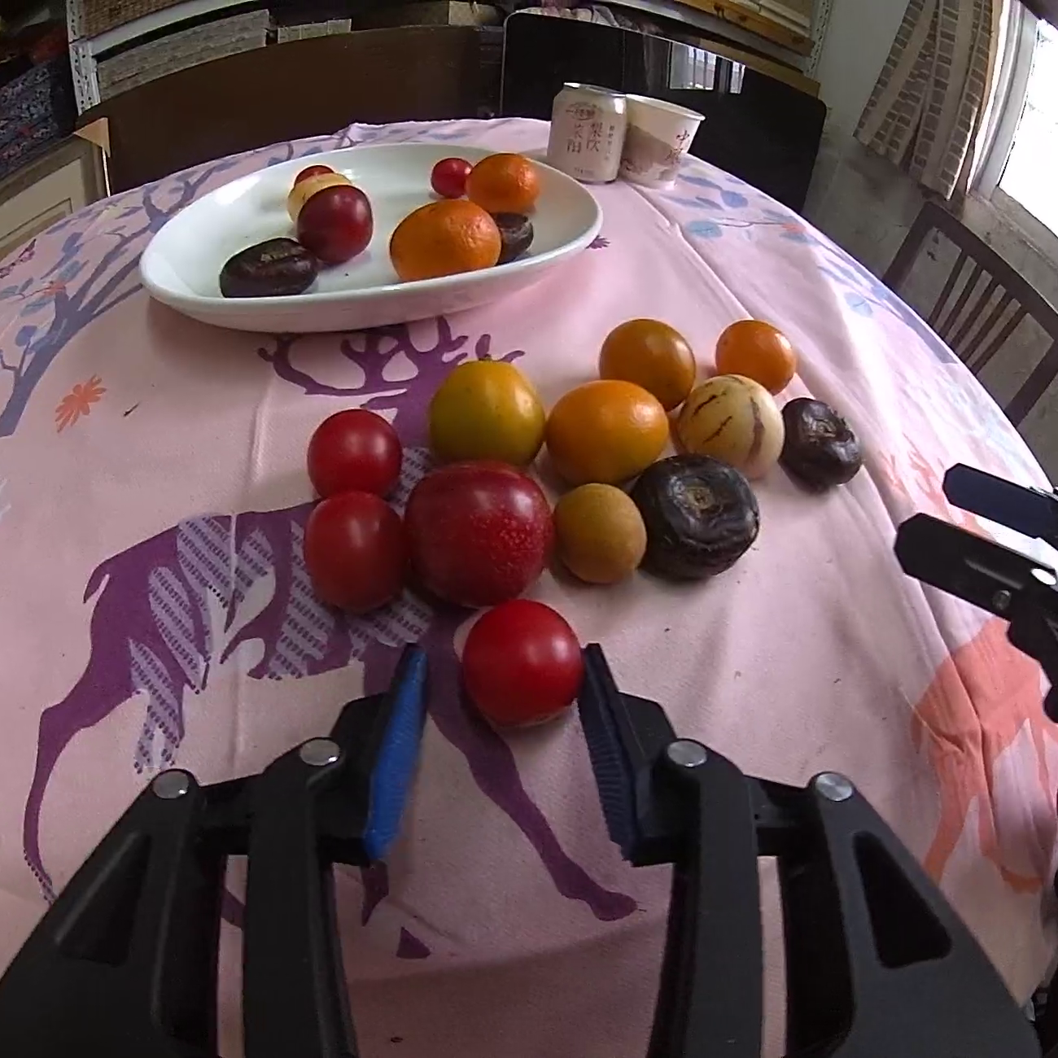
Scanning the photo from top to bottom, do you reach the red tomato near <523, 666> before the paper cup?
no
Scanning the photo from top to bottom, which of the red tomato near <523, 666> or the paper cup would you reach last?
the red tomato
